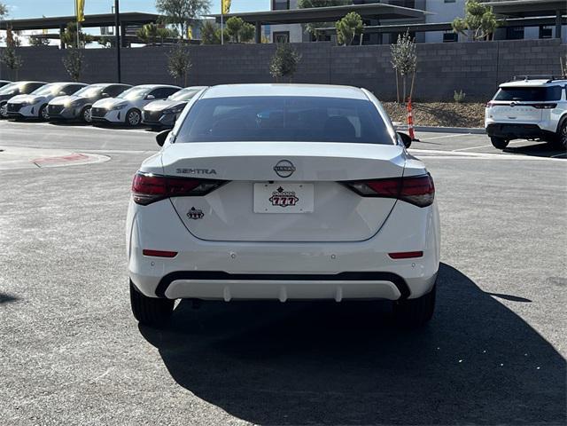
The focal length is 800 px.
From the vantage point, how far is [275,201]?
14.8 ft

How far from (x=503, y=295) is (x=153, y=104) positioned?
71.1 ft

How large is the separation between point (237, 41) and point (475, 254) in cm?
4947

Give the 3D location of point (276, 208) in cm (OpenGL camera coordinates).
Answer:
(-4, 3, -452)

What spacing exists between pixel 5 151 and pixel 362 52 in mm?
19844

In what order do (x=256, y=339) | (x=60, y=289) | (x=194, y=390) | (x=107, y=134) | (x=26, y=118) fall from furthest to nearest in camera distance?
(x=26, y=118) → (x=107, y=134) → (x=60, y=289) → (x=256, y=339) → (x=194, y=390)

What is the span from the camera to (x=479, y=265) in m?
7.32

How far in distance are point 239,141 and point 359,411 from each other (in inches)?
73.8

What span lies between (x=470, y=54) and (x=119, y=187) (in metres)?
22.6

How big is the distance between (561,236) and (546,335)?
143 inches

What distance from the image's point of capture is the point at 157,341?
5160 mm

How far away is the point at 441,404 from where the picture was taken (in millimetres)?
4195

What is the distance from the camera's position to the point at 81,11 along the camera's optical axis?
4866 centimetres

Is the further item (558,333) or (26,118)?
(26,118)

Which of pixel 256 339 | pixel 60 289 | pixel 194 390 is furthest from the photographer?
pixel 60 289

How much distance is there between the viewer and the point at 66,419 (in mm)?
3920

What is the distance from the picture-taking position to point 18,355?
483 cm

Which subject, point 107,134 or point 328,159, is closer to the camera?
point 328,159

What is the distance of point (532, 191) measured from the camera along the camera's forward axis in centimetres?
1216

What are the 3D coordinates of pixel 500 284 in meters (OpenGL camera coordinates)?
(1.82, -0.60, -6.66)

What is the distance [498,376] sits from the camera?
15.1 feet

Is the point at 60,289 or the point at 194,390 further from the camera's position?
the point at 60,289

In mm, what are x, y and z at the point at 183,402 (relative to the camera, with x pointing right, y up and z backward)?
(-520, -987, -4156)
